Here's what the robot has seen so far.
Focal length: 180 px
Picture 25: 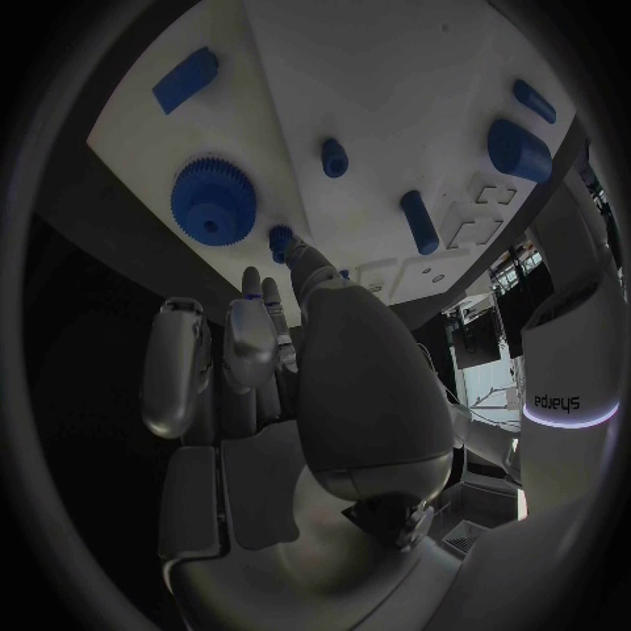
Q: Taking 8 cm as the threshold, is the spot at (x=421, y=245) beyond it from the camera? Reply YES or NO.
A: YES
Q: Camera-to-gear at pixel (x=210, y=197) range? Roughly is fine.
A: ~9 cm
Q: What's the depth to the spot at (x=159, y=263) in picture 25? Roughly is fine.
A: ~15 cm
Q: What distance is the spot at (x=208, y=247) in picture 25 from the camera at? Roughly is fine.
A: ~15 cm
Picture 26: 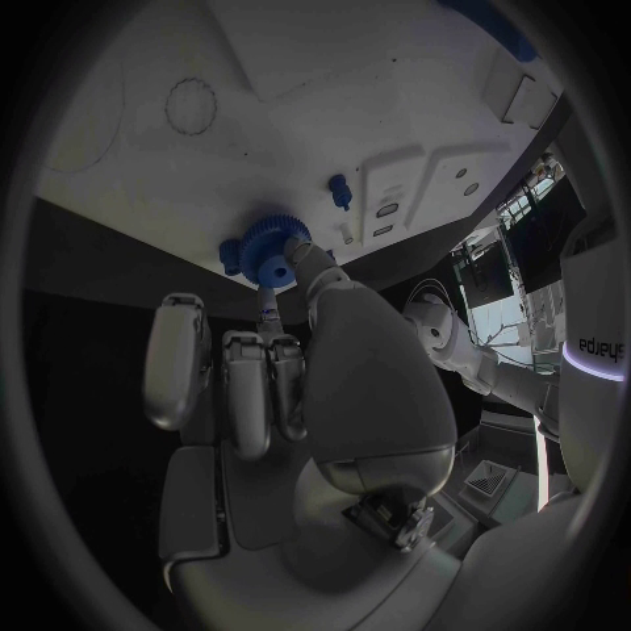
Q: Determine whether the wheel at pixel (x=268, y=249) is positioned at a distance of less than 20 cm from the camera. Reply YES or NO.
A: YES
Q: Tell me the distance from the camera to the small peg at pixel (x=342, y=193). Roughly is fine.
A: ~11 cm
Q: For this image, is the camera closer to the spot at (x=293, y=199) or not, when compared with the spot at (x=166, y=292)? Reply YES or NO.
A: YES
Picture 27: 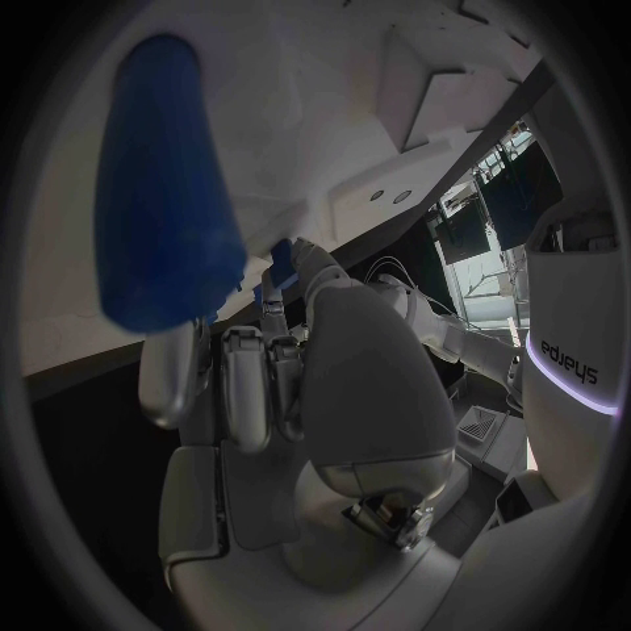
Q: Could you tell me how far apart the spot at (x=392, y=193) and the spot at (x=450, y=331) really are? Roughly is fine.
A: ~47 cm
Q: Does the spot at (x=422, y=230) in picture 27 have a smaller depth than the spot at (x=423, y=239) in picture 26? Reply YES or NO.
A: NO
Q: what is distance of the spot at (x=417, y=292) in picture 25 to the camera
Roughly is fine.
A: ~30 cm
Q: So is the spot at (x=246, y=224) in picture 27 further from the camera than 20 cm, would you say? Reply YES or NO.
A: NO
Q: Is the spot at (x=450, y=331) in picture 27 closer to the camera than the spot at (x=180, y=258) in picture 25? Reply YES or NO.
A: NO
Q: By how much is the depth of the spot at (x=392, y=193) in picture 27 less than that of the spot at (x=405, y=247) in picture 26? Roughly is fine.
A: 15 cm
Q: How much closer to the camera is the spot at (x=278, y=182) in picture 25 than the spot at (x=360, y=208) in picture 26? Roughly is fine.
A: 5 cm
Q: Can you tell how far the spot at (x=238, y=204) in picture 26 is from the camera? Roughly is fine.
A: ~11 cm
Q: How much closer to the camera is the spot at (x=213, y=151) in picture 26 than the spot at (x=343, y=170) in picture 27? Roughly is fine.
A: 3 cm
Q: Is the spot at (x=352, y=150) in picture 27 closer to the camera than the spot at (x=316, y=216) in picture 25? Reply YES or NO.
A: YES
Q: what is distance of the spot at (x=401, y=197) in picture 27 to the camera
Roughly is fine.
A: ~16 cm
